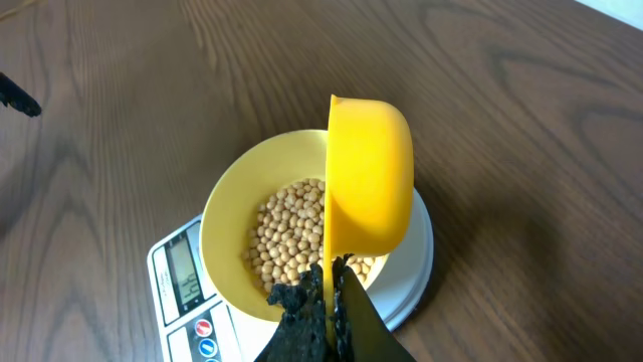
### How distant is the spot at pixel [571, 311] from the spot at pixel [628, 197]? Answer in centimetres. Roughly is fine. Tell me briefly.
That's roughly 9 centimeters.

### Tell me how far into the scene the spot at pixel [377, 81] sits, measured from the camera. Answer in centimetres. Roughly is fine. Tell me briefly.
It's about 34 centimeters away.

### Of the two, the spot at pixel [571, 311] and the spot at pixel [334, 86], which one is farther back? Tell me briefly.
The spot at pixel [334, 86] is further.

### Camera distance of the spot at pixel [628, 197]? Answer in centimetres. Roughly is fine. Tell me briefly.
23 centimeters, roughly.

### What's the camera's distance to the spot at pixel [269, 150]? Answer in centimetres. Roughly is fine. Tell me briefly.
I'd say 22 centimeters.

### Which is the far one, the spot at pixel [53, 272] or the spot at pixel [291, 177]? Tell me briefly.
The spot at pixel [53, 272] is the more distant one.

